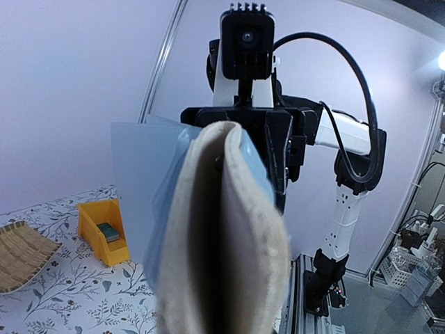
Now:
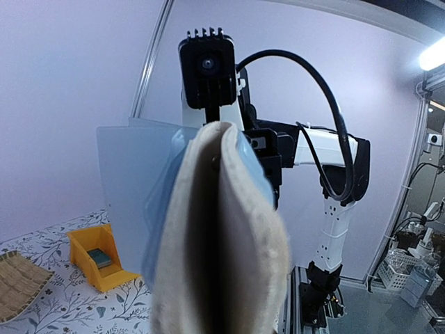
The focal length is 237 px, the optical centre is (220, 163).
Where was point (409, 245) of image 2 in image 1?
[411, 245]
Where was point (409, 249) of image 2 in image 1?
[411, 249]
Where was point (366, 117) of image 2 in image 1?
[381, 111]
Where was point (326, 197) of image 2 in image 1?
[339, 185]
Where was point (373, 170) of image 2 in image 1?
[385, 165]
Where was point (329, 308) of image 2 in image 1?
[332, 298]
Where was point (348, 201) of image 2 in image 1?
[361, 189]
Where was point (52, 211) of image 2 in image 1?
[62, 183]
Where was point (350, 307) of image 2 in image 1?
[351, 299]
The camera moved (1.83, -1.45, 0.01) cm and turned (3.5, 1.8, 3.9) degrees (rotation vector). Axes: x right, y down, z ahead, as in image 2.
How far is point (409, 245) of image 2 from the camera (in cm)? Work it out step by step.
Same point in image 1: (411, 245)
Lens distortion: too large to triangulate
Depth by eye: about 101.3 cm
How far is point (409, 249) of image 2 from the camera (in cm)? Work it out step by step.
Same point in image 1: (411, 249)
Lens distortion: too large to triangulate
Depth by eye: about 100.6 cm
